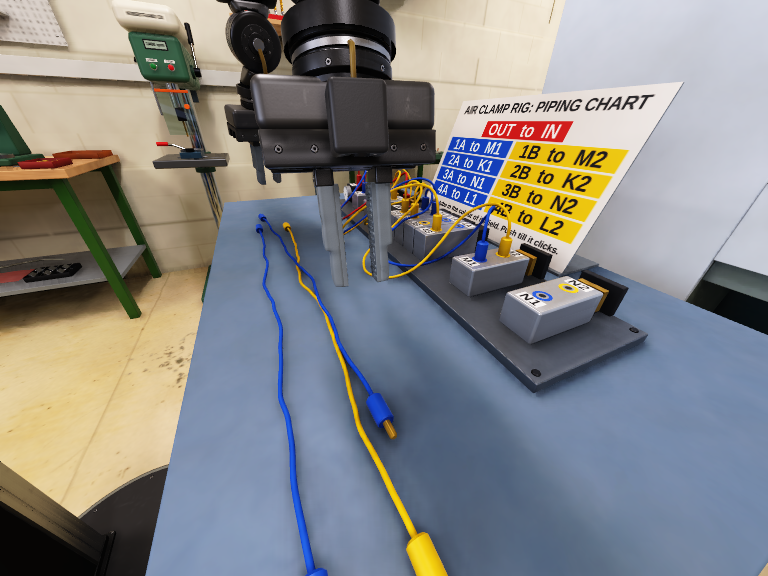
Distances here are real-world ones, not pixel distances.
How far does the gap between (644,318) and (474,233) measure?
24.3cm

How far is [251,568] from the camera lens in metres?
0.143

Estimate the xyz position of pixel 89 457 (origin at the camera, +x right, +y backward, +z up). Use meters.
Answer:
(-1.099, -1.013, -0.633)

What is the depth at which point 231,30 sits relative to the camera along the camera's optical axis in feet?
1.262

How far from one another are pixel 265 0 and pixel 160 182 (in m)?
2.153

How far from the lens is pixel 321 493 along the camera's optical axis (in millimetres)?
173

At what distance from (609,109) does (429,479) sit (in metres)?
0.529

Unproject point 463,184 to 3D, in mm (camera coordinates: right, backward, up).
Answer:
(183, -626, 239)

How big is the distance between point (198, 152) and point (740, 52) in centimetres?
196.9

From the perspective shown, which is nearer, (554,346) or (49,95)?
(554,346)

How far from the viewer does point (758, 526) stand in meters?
0.162

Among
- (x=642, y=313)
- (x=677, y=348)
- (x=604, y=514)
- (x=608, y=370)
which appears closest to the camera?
(x=604, y=514)

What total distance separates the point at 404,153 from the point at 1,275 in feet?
8.712

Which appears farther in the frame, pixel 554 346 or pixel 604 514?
pixel 554 346

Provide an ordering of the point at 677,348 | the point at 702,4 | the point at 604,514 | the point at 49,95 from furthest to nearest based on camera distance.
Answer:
the point at 49,95 > the point at 702,4 > the point at 677,348 > the point at 604,514

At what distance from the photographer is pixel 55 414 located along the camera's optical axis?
1.158 m

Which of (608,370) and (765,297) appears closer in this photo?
(608,370)

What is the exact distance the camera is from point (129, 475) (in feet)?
3.162

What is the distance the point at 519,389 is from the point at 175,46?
1.949 m

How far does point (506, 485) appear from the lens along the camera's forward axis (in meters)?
0.178

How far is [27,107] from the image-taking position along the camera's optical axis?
5.104ft

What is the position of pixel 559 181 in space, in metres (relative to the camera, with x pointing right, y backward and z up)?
(0.286, -0.441, 0.173)

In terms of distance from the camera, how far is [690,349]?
0.952ft
